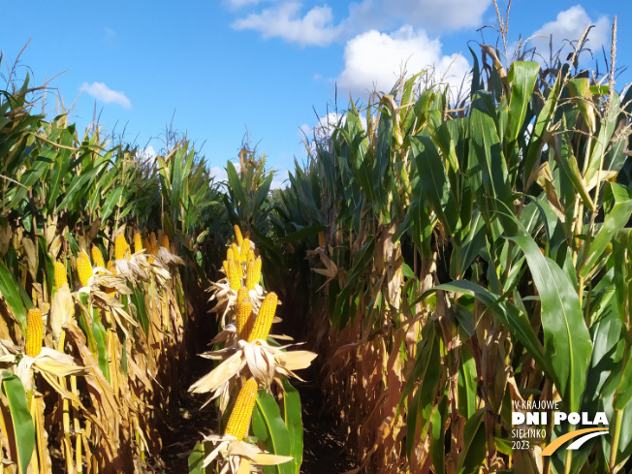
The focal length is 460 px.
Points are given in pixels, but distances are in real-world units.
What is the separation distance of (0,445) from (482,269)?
6.26 feet

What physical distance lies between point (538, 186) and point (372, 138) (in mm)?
1140

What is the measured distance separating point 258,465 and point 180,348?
3.26 m

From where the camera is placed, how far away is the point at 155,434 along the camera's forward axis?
3.40 m

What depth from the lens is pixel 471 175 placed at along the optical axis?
5.36 ft

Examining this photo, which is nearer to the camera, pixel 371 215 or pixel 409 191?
pixel 409 191

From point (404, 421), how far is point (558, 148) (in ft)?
5.52

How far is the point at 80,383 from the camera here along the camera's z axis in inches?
106

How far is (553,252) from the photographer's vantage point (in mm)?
1396

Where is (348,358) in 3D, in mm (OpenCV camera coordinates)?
(240, 895, 3406)

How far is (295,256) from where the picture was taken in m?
5.47

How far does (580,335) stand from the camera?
4.09 feet

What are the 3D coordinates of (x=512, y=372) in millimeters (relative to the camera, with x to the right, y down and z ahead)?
(661, 457, 1555)

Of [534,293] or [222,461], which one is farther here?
[534,293]

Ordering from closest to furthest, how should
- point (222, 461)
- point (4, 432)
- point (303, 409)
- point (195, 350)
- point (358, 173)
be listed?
1. point (222, 461)
2. point (4, 432)
3. point (358, 173)
4. point (303, 409)
5. point (195, 350)

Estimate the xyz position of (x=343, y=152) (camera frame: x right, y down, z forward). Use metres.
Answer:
(0.22, -0.68, 3.70)

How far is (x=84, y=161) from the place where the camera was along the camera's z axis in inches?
116

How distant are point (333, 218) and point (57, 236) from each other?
2245mm

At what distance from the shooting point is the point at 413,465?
1979mm

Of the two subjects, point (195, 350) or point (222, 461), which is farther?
point (195, 350)

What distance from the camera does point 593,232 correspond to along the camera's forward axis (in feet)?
4.88

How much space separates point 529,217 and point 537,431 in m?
0.71

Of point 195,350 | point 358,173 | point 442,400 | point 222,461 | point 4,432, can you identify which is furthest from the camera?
point 195,350
